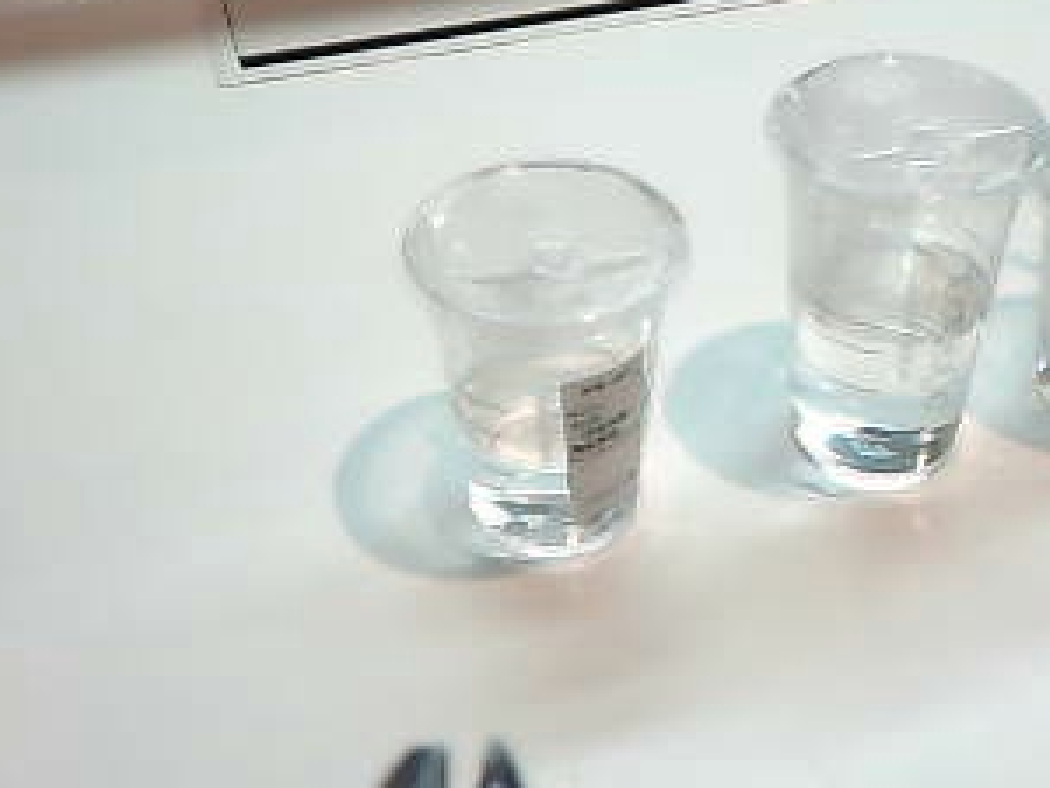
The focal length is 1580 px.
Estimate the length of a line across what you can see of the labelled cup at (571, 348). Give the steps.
True size: about 14.1 cm
Edges: (523, 162), (619, 531)
Size in the image = sqrt((619 - 523)^2 + (531 - 162)^2) = 381 px
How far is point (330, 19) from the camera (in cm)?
92.8
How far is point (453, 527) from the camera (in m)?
0.590
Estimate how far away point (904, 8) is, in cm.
93.5
